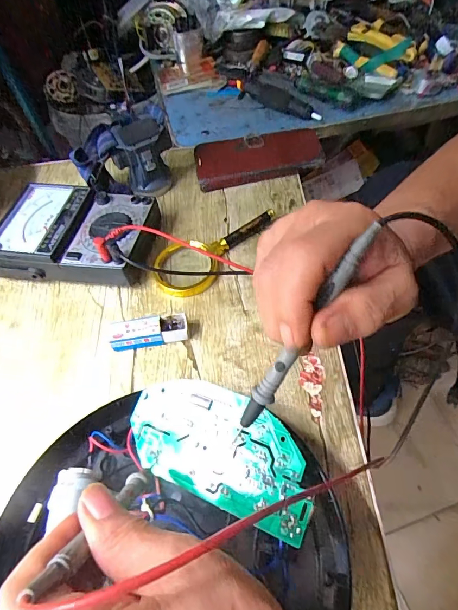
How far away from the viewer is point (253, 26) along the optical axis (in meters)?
0.673

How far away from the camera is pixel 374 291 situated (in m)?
0.194

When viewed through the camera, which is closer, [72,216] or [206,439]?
[206,439]

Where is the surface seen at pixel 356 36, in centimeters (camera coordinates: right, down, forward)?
(21.5, -45.5, 64.7)

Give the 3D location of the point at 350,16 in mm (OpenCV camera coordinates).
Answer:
(224, -534, 706)

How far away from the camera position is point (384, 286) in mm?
197

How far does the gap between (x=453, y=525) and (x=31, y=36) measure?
4.171ft

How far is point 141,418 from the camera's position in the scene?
0.971 feet

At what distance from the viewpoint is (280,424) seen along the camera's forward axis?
26.4 cm

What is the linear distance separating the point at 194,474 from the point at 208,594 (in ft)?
0.468

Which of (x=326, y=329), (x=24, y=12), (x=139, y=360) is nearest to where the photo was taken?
(x=326, y=329)

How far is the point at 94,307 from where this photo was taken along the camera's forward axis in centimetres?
40.3

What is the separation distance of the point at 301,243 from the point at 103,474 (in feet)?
0.769

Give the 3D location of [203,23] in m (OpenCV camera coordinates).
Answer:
(-0.042, -0.470, 0.637)

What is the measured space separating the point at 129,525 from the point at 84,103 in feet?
2.896

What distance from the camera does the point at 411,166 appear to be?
0.713m

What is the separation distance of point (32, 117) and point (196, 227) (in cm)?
45.5

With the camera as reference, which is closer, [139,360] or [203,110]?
[139,360]

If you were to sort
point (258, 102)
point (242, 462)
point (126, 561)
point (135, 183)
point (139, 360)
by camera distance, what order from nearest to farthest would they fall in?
1. point (126, 561)
2. point (242, 462)
3. point (139, 360)
4. point (135, 183)
5. point (258, 102)

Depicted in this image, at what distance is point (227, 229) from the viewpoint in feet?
1.466

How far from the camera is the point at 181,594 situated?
0.128m

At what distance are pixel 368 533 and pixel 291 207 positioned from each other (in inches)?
13.34
